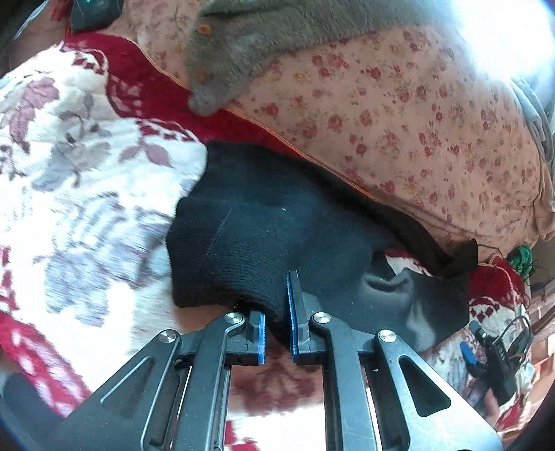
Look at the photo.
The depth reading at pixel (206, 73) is 29 centimeters.
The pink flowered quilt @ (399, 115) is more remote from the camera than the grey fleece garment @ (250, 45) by 7 centimeters.
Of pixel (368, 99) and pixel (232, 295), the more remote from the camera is pixel (368, 99).
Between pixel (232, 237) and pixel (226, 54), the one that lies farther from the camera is pixel (226, 54).
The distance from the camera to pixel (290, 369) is 15 centimeters.
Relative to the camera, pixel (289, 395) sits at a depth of 13 centimeters.
